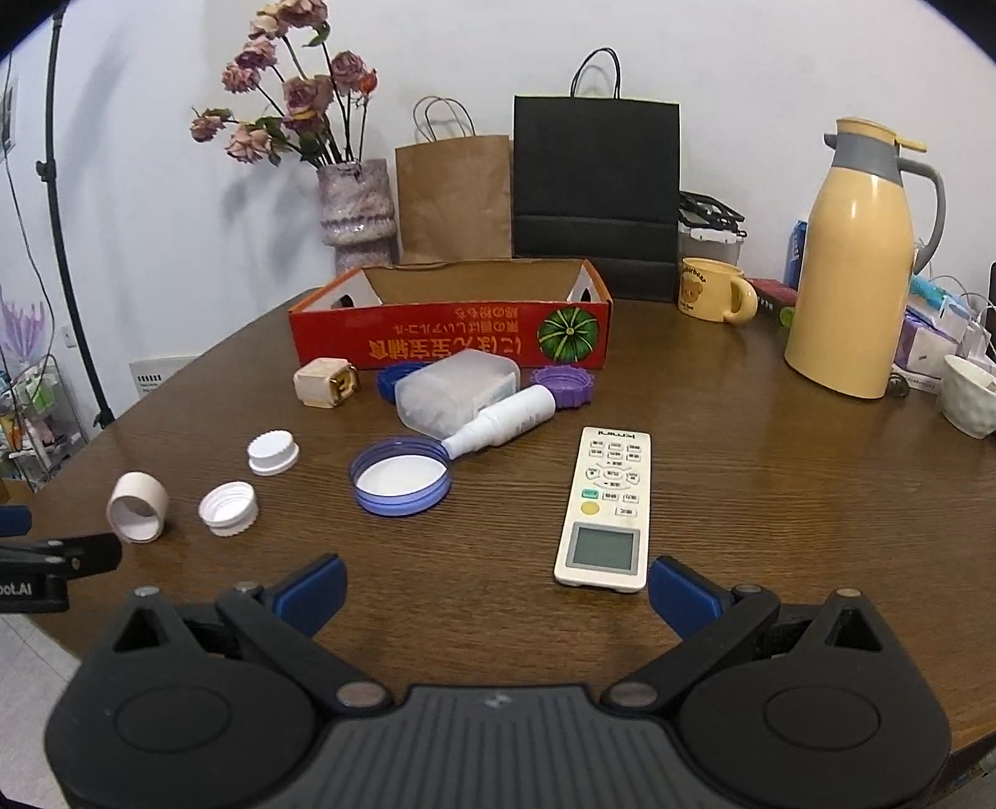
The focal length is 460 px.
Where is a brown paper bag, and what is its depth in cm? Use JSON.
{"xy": [455, 200], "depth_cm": 69.2}
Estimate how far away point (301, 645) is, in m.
0.066
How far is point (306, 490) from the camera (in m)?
0.305
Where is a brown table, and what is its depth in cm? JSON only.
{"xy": [779, 498], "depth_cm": 28.2}
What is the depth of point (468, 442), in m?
0.319
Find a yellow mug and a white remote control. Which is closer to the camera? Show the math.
Yellow mug: pixel (713, 290), depth ≈ 57.9 cm
White remote control: pixel (607, 508), depth ≈ 25.8 cm
Depths: 25.8 < 57.9
Answer: white remote control
